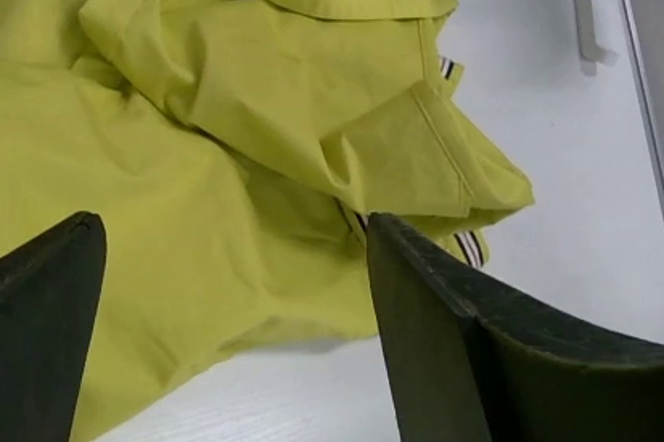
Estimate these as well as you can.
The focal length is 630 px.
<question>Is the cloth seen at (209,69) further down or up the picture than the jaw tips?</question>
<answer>up</answer>
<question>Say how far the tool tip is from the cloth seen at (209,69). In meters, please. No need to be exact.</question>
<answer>about 0.27 m</answer>
